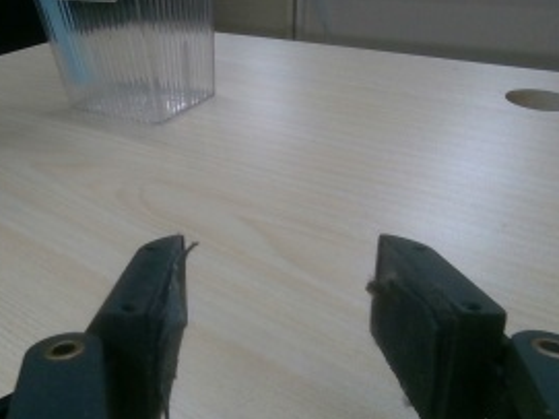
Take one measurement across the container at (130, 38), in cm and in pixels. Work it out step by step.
Real size ≈ 12.1 cm
Opposite edges: (56, 57), (213, 57)
Apparent size = 213 − 56 = 157 px
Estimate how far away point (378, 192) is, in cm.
25.2
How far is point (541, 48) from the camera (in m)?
1.364
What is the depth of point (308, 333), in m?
0.174
